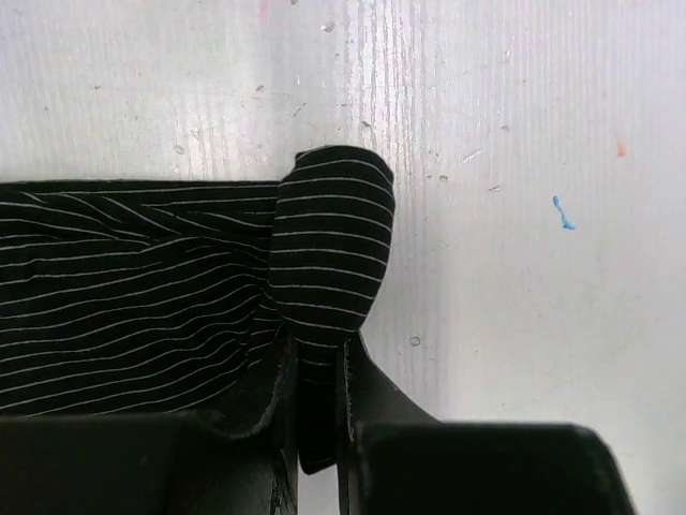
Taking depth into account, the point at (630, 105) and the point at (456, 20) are 8.1 centimetres apart.
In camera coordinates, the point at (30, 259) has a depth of 13.6 centimetres.
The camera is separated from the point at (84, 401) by 14.6 centimetres.
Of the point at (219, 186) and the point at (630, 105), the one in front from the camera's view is the point at (219, 186).
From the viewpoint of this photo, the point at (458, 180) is 16.2 centimetres away.
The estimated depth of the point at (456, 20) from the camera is 15.5 centimetres.
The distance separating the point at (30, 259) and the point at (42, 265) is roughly 0.4 centimetres.
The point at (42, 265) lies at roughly 13.7 centimetres from the camera.
